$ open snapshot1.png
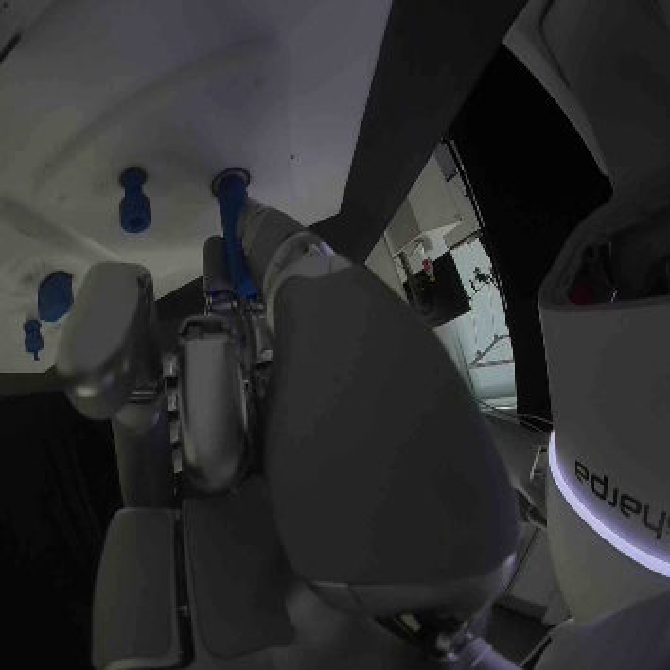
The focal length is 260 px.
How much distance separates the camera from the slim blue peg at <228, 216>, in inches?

4.5 inches

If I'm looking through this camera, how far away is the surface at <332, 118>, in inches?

4.7 inches

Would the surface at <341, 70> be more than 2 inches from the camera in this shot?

yes

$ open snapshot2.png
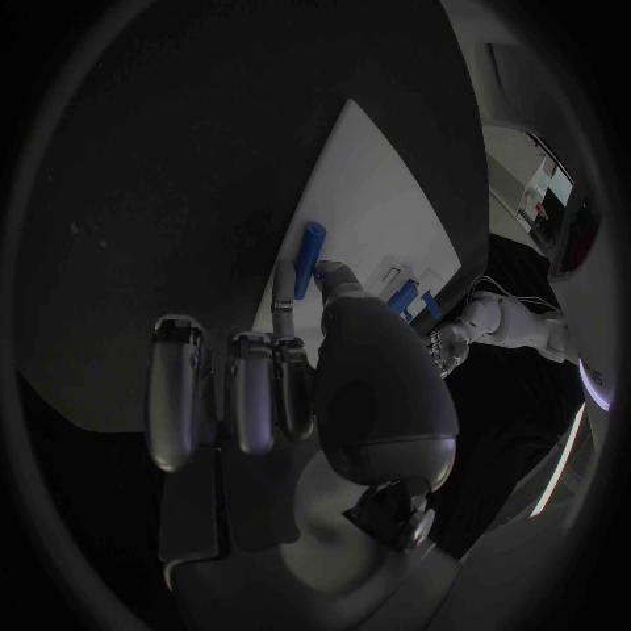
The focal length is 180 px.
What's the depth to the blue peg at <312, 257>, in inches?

4.7 inches

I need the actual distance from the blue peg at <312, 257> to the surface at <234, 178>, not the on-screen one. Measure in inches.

2.5 inches

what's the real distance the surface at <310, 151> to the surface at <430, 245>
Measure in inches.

7.6 inches

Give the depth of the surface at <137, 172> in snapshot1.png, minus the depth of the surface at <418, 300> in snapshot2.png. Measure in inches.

-8.9 inches

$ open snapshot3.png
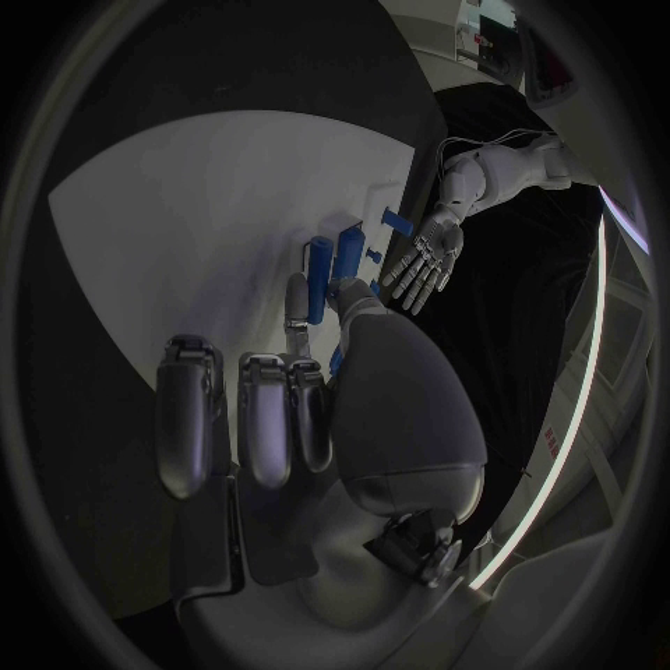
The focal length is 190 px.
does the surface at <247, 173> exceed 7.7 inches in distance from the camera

no

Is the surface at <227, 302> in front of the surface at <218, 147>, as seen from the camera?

no

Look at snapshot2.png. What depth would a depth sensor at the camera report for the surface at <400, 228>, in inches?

6.1 inches

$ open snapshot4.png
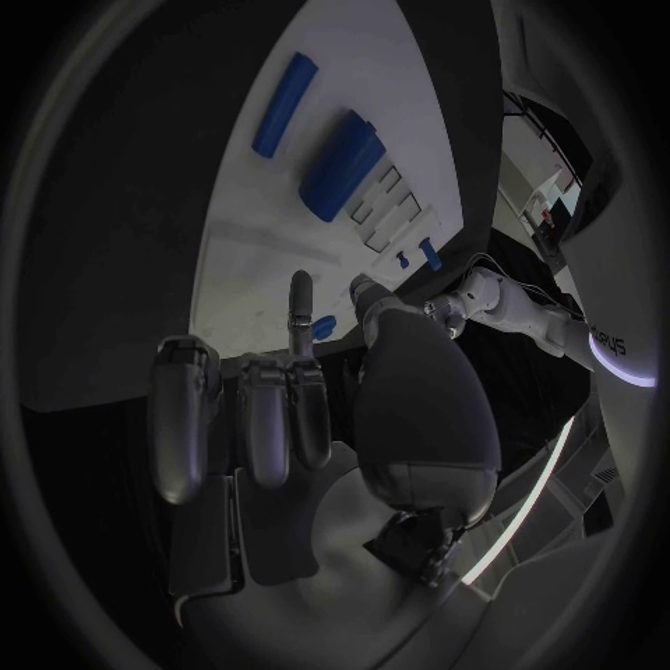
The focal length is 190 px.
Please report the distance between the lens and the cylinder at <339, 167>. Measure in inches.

4.0 inches

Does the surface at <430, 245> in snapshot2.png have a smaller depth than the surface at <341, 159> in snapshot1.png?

no

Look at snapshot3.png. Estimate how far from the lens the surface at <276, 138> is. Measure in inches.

3.2 inches

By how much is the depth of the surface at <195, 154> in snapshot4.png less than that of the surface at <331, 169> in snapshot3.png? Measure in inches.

2.1 inches

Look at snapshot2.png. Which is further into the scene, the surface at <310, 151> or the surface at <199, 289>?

the surface at <199, 289>

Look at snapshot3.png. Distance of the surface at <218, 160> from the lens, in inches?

2.5 inches

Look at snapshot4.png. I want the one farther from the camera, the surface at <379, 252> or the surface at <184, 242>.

the surface at <379, 252>

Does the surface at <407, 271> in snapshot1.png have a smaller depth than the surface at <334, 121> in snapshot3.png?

no

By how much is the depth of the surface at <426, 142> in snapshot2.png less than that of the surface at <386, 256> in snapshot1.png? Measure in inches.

58.2 inches

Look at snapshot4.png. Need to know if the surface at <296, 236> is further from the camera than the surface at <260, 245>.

yes

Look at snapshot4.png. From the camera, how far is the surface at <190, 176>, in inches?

3.3 inches

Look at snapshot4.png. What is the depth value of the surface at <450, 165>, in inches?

6.3 inches

